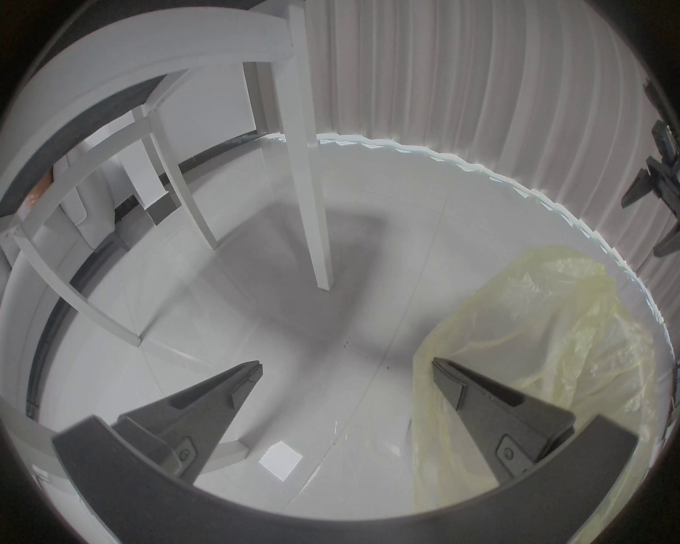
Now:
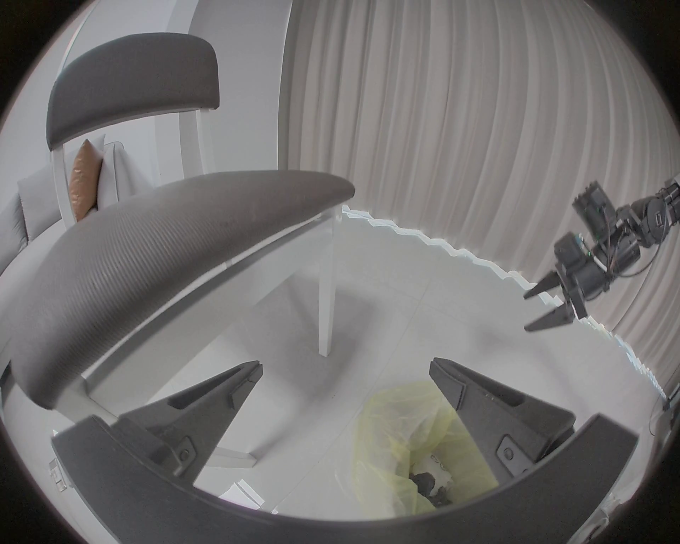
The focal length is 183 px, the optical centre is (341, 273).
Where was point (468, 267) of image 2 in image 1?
[486, 182]
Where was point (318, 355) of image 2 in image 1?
[318, 289]
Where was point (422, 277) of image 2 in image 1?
[438, 190]
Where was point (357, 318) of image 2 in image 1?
[366, 237]
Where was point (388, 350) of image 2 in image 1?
[413, 272]
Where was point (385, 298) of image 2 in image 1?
[398, 212]
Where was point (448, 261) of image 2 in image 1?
[463, 176]
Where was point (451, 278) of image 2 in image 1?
[471, 191]
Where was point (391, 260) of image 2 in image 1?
[398, 175]
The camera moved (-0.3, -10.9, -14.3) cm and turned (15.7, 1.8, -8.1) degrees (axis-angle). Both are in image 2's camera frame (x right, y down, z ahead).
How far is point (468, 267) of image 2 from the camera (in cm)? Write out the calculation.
Match in image 1: (486, 182)
Lens distortion: too large to triangulate
Depth by eye: about 101.0 cm
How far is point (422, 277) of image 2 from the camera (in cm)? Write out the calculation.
Match in image 1: (438, 190)
Lens distortion: too large to triangulate
Depth by eye: about 86.1 cm
